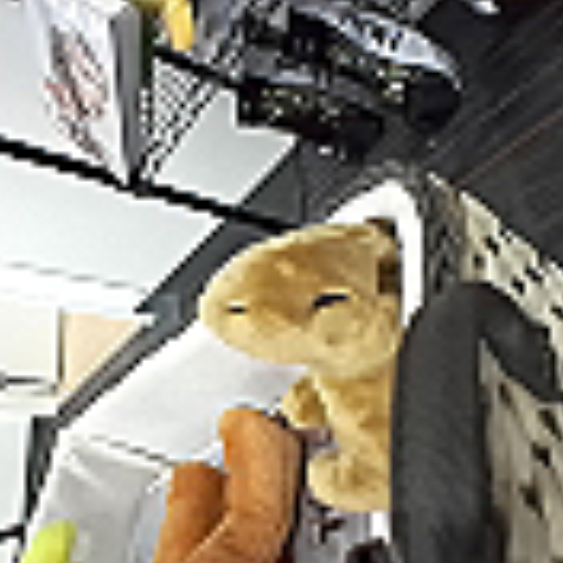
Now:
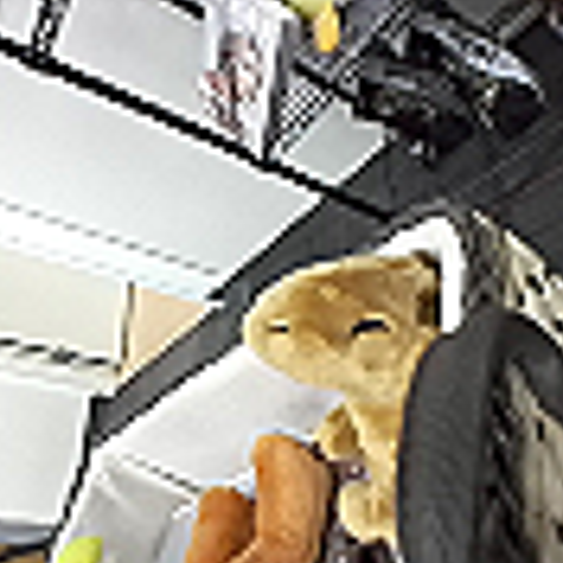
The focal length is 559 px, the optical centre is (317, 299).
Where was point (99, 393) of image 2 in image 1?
[39, 413]
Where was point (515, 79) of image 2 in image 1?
[424, 66]
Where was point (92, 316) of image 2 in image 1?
[18, 339]
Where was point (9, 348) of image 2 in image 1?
out of view
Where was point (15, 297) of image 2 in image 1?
out of view
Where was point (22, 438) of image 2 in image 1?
out of view
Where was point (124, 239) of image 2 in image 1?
[24, 263]
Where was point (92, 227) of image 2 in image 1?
out of view
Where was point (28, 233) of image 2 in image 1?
out of view
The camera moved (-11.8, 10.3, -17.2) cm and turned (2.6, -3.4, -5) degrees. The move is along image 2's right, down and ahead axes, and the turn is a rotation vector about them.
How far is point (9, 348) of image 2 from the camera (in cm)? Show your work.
In image 1: out of view, so can't triangulate
Depth ≈ 294.4 cm
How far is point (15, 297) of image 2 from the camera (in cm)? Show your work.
In image 1: out of view, so can't triangulate
Depth ≈ 297.6 cm
